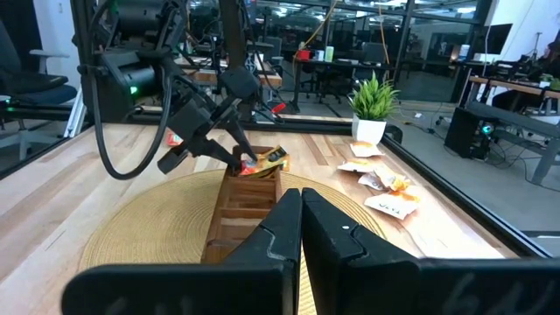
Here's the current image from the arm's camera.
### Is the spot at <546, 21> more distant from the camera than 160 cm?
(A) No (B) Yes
B

